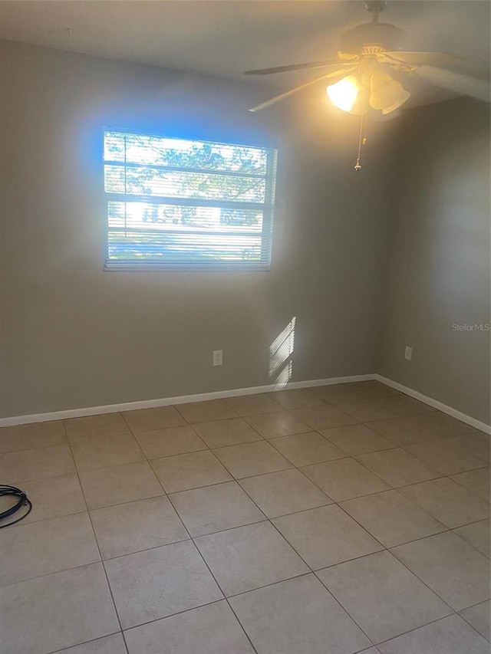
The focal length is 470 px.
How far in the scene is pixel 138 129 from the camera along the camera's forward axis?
2.97m

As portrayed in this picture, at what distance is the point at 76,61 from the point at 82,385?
6.55ft

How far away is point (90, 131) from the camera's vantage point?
9.37ft

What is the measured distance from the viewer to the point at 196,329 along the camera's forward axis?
341 cm

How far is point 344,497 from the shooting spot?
2.38 meters

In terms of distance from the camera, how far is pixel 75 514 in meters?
2.16

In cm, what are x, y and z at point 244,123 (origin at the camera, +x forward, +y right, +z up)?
(323, -1, 141)

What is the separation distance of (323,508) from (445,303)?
195 cm

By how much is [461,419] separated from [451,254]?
1197 mm

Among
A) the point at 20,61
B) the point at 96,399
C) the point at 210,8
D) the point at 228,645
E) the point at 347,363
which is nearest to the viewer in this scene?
the point at 228,645

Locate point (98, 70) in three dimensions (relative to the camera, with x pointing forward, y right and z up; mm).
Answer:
(2816, -882, 1543)

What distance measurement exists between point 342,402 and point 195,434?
1.26 m

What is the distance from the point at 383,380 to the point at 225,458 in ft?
6.44

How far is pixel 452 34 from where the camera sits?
228 centimetres

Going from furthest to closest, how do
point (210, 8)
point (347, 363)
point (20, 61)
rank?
point (347, 363), point (20, 61), point (210, 8)

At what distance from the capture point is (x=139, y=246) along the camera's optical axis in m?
3.11

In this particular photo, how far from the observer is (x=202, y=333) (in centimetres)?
344

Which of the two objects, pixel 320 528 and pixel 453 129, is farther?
pixel 453 129

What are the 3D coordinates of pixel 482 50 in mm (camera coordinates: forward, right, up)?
(2469, 1250, 1453)

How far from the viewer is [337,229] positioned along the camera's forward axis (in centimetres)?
372

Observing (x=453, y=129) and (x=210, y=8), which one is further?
(x=453, y=129)

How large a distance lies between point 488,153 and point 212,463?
8.73 ft

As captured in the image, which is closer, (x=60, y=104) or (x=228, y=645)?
(x=228, y=645)
